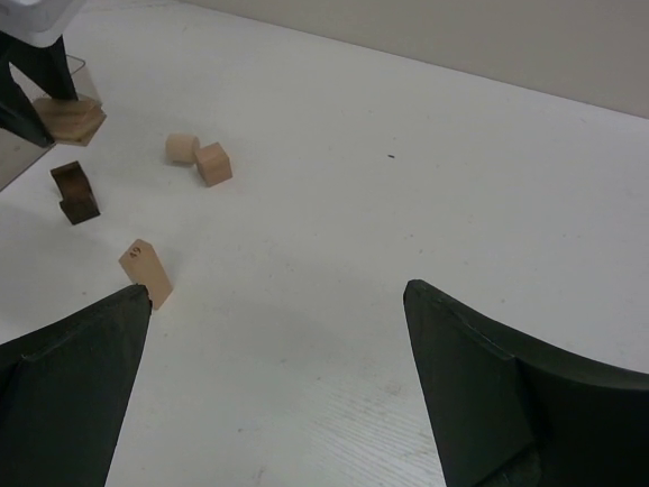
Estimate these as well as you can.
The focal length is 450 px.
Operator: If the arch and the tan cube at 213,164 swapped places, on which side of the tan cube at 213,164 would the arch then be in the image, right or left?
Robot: Right
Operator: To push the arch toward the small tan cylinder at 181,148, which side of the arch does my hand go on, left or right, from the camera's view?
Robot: Left
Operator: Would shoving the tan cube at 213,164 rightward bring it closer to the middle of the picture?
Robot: Yes
